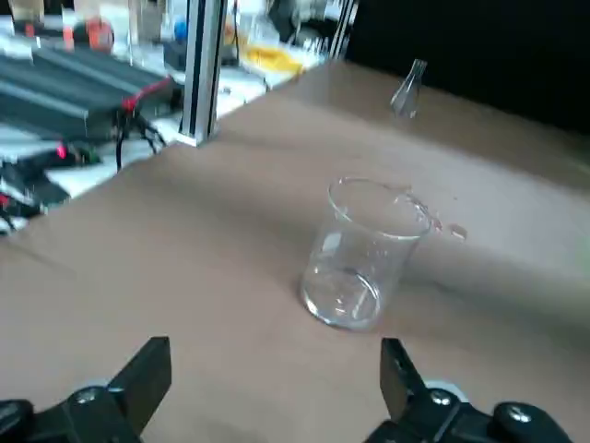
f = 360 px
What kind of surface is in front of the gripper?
A plain brown tabletop
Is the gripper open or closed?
The gripper is open, with its two jaws spread apart.
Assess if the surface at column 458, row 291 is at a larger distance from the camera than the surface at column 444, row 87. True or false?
false
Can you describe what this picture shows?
Two black gripper jaws reach over a brown tabletop with a clear glass container, a small clear flask-like object behind it and some drops of liquid, while dark equipment and cables sit off to the left.
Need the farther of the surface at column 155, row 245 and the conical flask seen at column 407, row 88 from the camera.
the conical flask seen at column 407, row 88
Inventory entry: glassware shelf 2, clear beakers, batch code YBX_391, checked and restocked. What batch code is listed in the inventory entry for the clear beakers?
YBX_391
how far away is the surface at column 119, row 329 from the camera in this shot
292 millimetres
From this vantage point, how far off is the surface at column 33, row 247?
340 millimetres
